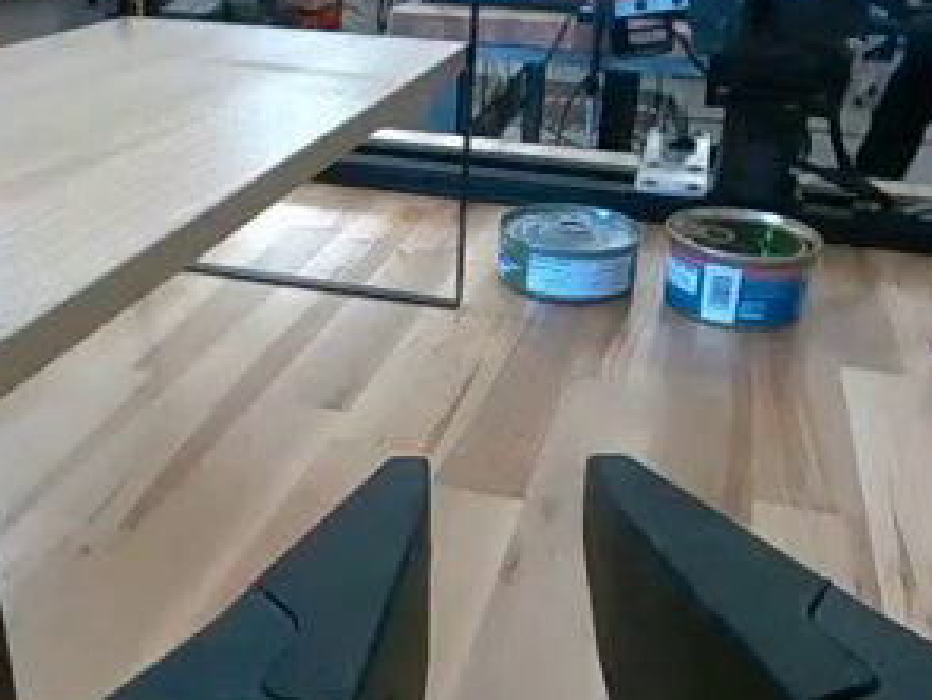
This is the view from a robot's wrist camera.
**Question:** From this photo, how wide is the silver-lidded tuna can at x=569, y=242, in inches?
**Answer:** About 3 inches across.

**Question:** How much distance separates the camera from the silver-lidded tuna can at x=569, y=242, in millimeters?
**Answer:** About 595 millimeters.

